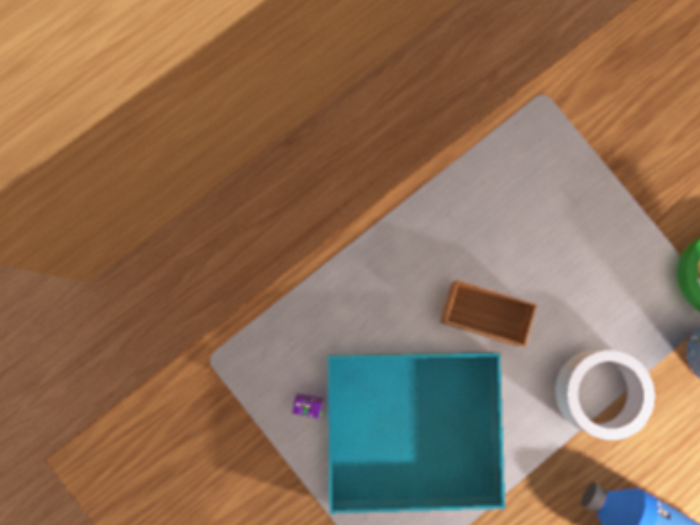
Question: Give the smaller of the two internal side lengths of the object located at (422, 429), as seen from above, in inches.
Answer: 6.4 in

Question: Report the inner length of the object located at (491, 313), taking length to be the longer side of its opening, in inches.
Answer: 3.6 in

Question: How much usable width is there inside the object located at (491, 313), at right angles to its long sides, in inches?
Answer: 1.8 in

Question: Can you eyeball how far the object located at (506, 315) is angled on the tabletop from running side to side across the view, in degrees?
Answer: 17°

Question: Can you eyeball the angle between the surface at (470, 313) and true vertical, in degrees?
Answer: 90°

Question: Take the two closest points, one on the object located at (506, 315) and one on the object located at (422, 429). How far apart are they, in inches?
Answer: 0.6 in

